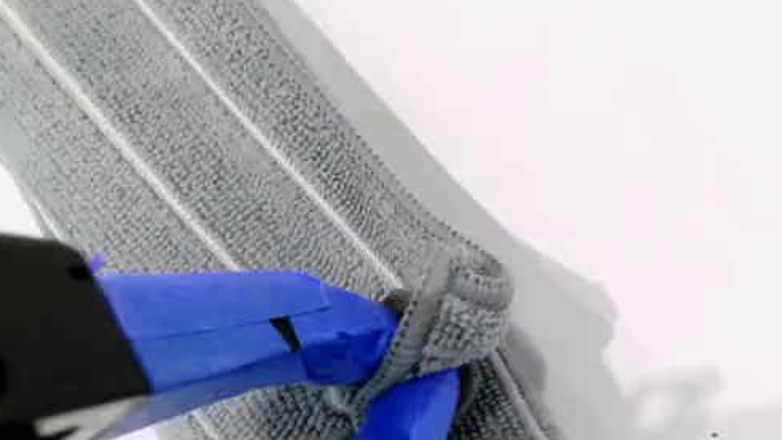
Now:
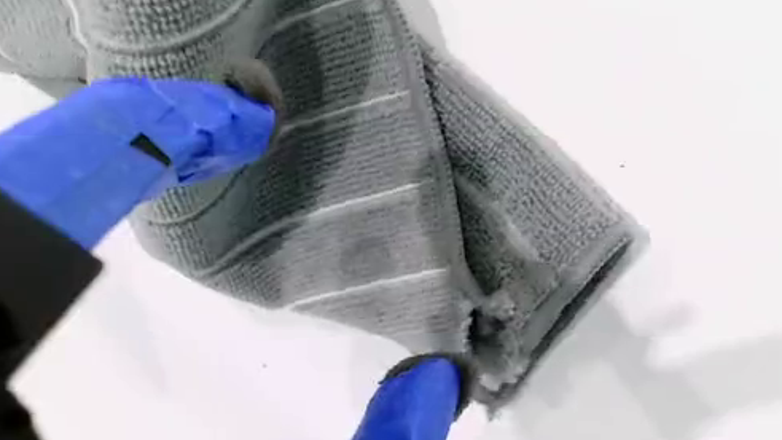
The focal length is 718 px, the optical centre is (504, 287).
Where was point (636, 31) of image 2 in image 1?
[681, 236]
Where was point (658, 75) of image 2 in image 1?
[705, 291]
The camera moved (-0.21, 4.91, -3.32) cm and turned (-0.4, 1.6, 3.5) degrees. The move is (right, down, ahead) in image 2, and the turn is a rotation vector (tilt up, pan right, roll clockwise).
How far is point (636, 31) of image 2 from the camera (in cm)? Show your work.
In image 1: (681, 236)
Lens distortion: small
With the camera's turn undone = (681, 236) rotated by (0.4, -1.6, -3.5) degrees = (656, 221)
Disparity in y = 221 − 31 = 190 px
Pixels from centre = 221 − 287 = -66 px
Depth = (focal length × move down − pixels from centre × move ahead) ÷ disparity = (718 × 4.91 − (-66) × (-3.32)) ÷ 190 = (3525.38 − 219.12) ÷ 190 = 3306.26 ÷ 190 = 17.4 cm
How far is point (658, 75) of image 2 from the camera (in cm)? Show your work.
In image 1: (705, 291)
Lens distortion: small
With the camera's turn undone = (705, 291) rotated by (0.4, -1.6, -3.5) degrees = (683, 274)
Disparity in y = 274 − 75 = 199 px
Pixels from centre = 274 − 287 = -13 px
Depth = (focal length × move down − pixels from centre × move ahead) ÷ disparity = (718 × 4.91 − (-13) × (-3.32)) ÷ 199 = (3525.38 − 43.16) ÷ 199 = 3482.22 ÷ 199 = 17.5 cm
